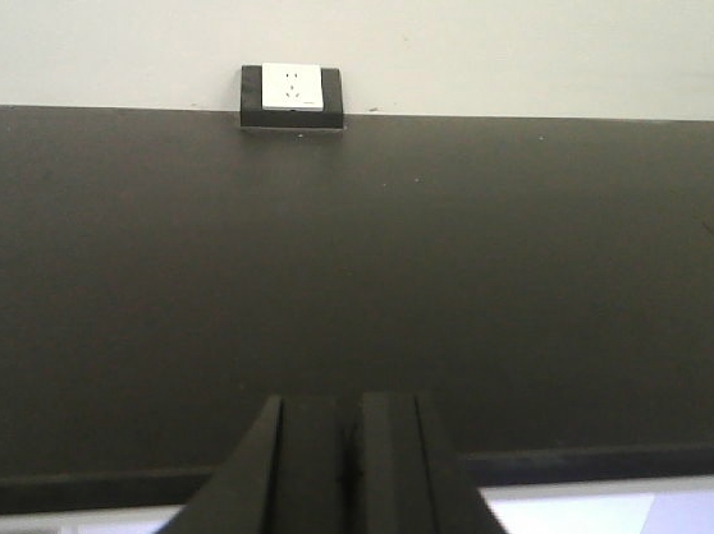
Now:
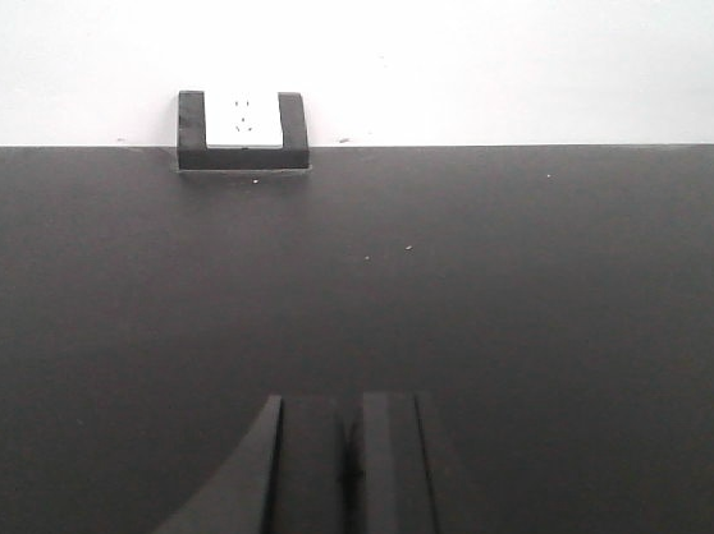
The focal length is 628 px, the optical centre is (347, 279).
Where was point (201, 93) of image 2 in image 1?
[259, 67]
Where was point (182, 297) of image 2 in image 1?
[246, 201]
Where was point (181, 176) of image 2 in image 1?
[241, 132]
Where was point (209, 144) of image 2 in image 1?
[264, 106]
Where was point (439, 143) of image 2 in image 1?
[453, 114]
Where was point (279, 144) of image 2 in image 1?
[320, 108]
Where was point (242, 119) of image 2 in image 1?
[291, 87]
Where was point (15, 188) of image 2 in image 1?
[118, 134]
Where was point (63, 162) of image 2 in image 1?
[151, 119]
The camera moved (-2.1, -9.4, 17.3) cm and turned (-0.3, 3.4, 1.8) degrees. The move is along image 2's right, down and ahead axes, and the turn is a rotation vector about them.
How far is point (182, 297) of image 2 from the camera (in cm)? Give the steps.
Match in image 1: (246, 201)
Lens distortion: small
Without the rotation = (246, 201) rotated by (0.3, -3.4, -1.8) degrees = (205, 201)
Parallax in y = 201 - 297 = -96 px
Pixels from centre = 201 - 279 = -78 px
Depth = (focal length × move down - pixels from centre × move ahead) / parallax = (628 × (-9.4) - (-78) × 17.3) / (-96) = (-5903.2 - (-1349.4)) / (-96) = -4553.8 / (-96) = 47.4 cm
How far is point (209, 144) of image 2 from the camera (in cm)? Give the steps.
Match in image 1: (264, 106)
Lens distortion: small
Without the rotation = (264, 106) rotated by (0.3, -3.4, -1.8) degrees = (220, 104)
Parallax in y = 104 - 144 = -40 px
Pixels from centre = 104 - 279 = -175 px
Depth = (focal length × move down - pixels from centre × move ahead) / parallax = (628 × (-9.4) - (-175) × 17.3) / (-40) = (-5903.2 - (-3027.5)) / (-40) = -2875.7 / (-40) = 71.9 cm
